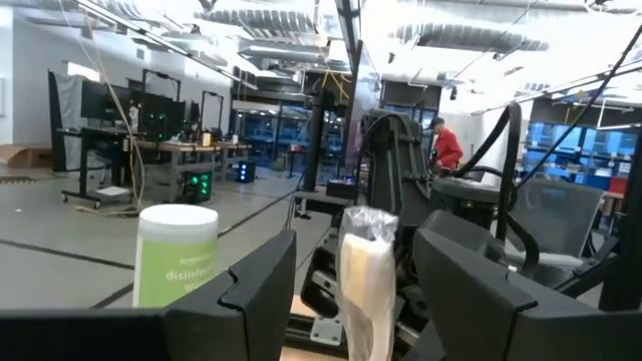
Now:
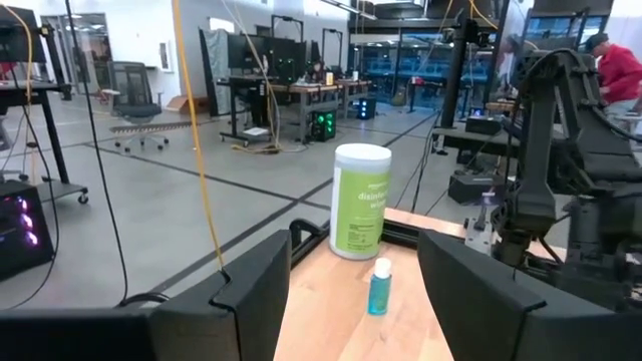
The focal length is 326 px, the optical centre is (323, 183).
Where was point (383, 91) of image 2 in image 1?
[266, 157]
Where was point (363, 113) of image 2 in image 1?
[242, 176]
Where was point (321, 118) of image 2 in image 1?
[195, 179]
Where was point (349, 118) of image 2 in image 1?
[227, 181]
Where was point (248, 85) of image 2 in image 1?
[107, 139]
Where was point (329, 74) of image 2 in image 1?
[206, 135]
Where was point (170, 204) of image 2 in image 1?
out of view
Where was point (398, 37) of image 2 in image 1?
[278, 108]
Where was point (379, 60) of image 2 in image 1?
[261, 127]
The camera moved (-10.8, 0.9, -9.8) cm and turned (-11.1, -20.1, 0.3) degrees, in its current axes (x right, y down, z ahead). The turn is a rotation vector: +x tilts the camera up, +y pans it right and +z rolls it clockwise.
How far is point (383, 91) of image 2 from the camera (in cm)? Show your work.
Match in image 1: (266, 157)
Lens distortion: small
Without the rotation = (266, 157) rotated by (11.1, 20.1, -0.3) degrees = (382, 91)
Shift in x = 382 - 383 = -1 px, too small to triangulate
Depth by eye ≈ 591.4 cm
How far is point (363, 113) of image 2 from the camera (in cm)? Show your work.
Match in image 1: (242, 176)
Lens distortion: small
Without the rotation = (242, 176) rotated by (11.1, 20.1, -0.3) degrees = (358, 112)
Shift in x = 358 - 363 = -5 px, too small to triangulate
Depth by eye ≈ 593.5 cm
